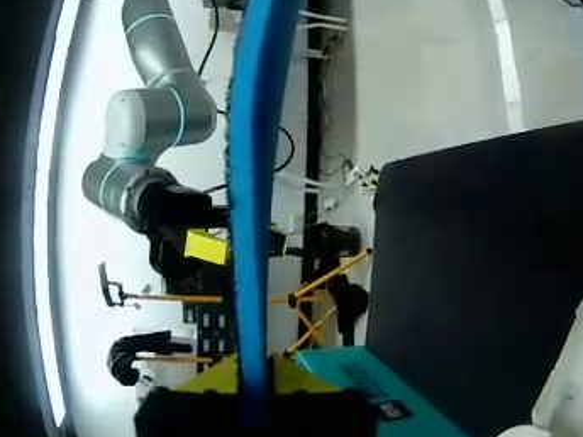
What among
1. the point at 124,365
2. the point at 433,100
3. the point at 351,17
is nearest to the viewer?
the point at 433,100

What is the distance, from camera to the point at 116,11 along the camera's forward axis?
2767 mm

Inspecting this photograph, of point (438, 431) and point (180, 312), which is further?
point (180, 312)

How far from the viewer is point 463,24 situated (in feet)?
4.57

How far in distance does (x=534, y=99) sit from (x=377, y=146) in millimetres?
1328

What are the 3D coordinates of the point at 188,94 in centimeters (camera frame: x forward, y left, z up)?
(56.6, 17.0, 21.4)

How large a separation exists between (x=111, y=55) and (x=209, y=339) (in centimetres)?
273.9

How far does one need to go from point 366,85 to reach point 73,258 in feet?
9.36

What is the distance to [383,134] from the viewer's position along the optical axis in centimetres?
224.2

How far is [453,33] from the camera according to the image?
4.862ft

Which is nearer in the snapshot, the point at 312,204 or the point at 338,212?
the point at 338,212

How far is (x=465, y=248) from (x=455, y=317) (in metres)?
0.10

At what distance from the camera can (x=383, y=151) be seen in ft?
7.37

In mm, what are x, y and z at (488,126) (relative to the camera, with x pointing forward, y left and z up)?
(1318, -846, 391)

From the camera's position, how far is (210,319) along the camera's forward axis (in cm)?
277.2

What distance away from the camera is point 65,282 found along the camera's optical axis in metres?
2.75

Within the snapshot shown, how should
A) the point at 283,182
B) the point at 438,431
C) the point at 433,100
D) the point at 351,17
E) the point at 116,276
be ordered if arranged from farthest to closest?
the point at 283,182 → the point at 116,276 → the point at 351,17 → the point at 433,100 → the point at 438,431

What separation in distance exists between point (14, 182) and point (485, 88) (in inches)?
131.95

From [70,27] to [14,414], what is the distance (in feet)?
12.31

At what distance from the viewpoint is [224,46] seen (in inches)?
120.10

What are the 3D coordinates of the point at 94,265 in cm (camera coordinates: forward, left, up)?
(281.4, 174.6, -41.0)

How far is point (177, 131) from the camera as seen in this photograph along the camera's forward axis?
0.54m

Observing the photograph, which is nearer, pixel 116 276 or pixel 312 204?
pixel 116 276
